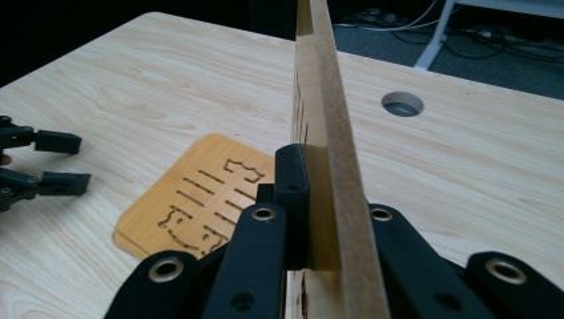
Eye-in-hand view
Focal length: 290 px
Prompt: How far do you reckon the spot at pixel (391, 121) is from the board @ (333, 165)?
A: 294 millimetres B: 154 millimetres C: 81 millimetres D: 563 millimetres
Response: A

Prompt: How far do you reckon the spot at pixel (39, 97) is from the spot at pixel (285, 27)?
A: 561 millimetres B: 1226 millimetres C: 256 millimetres D: 2680 millimetres
Response: B

Prompt: How far do you reckon the spot at pixel (256, 113) is from the spot at pixel (28, 101)?
A: 746 millimetres B: 157 millimetres C: 72 millimetres D: 342 millimetres
Response: D

Prompt: How far do you reckon the spot at pixel (229, 81) is from the spot at pixel (188, 185)?
A: 284 millimetres B: 187 millimetres C: 123 millimetres D: 432 millimetres
Response: B

Prompt: Give the depth of the board @ (333, 165) relative to the camera.
A: 22 millimetres B: 66 millimetres C: 38 millimetres
Response: B

Prompt: Could you estimate how much farther the spot at pixel (285, 27) is from the camera than the spot at pixel (39, 97)?
A: 1943 millimetres B: 1018 millimetres C: 3706 millimetres
Response: B

Prompt: Camera-wise, the spot at pixel (28, 101) or the spot at pixel (391, 121), which is closer?
A: the spot at pixel (391, 121) B: the spot at pixel (28, 101)
Response: A

